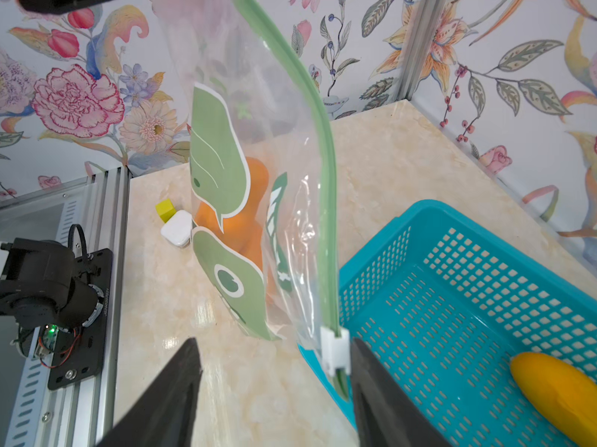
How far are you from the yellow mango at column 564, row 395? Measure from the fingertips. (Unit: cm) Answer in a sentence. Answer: The straight-line distance between the gripper tips and the yellow mango at column 564, row 395 is 35.9 centimeters.
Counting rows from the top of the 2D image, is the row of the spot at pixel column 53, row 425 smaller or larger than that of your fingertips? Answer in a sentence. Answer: The row number is larger for the spot at pixel column 53, row 425.
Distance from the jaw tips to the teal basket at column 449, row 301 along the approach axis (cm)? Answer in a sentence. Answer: Along where the gripper points, the separation between its tips and the teal basket at column 449, row 301 is 21.0 centimeters.
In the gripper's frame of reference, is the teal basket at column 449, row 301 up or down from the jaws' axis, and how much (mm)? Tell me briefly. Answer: Move 179 millimeters down.
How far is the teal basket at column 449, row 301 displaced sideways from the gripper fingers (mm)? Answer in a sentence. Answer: The lateral offset of the teal basket at column 449, row 301 from the gripper fingertips is 245 millimeters right.
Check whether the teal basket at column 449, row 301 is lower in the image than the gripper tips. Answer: No.
